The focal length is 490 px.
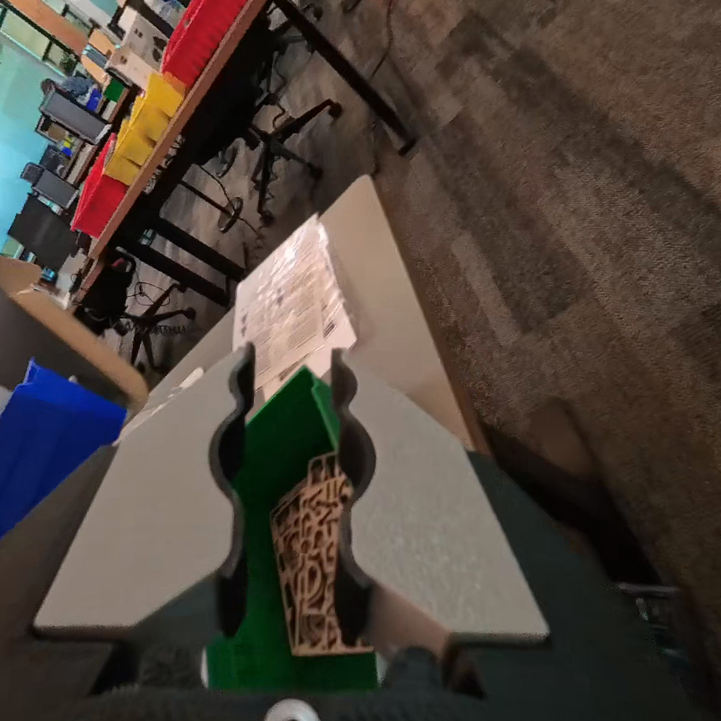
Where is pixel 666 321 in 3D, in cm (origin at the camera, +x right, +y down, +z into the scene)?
(60.4, -7.3, 110.5)

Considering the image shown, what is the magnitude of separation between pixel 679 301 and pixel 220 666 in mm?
1103

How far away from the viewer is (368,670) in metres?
0.405

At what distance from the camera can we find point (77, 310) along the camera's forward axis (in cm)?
222.8

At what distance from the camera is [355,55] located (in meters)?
2.781

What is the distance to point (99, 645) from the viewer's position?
5.5 cm

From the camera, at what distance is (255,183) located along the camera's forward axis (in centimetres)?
292.7

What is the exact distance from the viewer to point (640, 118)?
136.7 centimetres

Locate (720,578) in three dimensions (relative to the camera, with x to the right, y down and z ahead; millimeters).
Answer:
(572, 360, 867)

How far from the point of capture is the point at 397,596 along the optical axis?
0.219ft

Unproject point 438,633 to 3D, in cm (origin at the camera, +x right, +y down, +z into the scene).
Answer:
(0.9, 3.6, 6.3)

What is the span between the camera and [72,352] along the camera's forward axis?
0.659 metres

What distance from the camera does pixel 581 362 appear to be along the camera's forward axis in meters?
1.185
